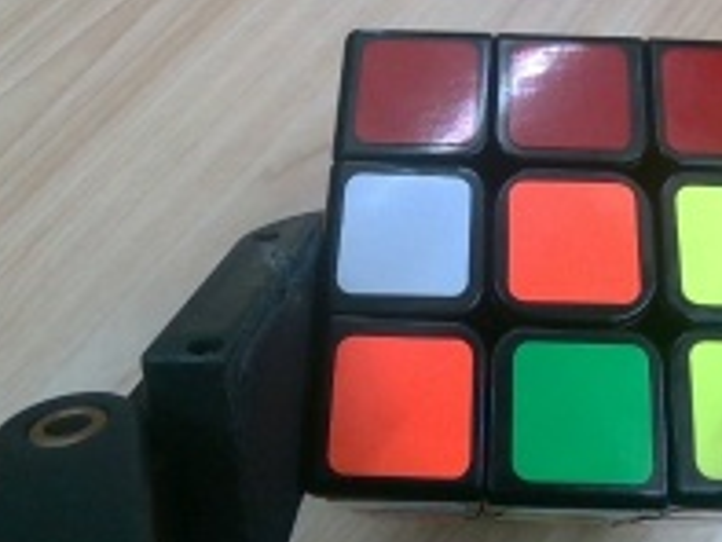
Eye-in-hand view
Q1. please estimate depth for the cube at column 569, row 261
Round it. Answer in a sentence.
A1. It's 0.09m away.

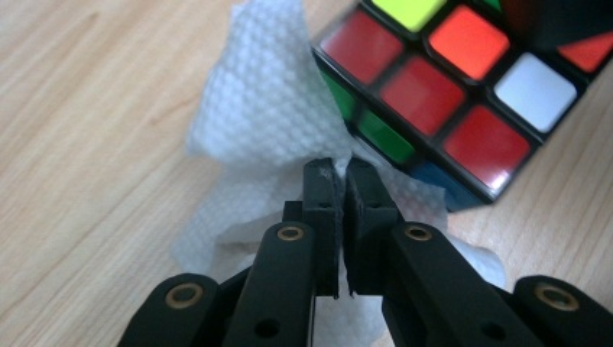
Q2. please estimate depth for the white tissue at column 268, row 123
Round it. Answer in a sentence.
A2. It's 0.09m away.

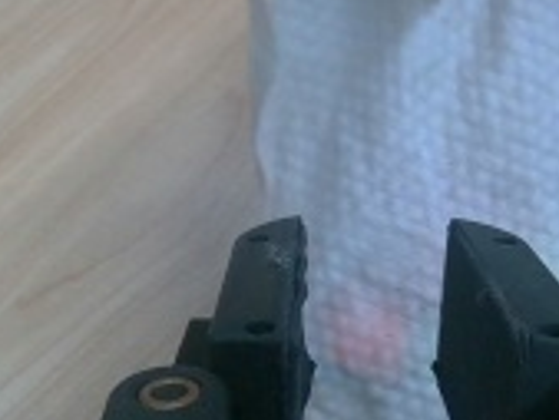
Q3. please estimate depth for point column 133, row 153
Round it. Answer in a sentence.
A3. It's 0.23m away.

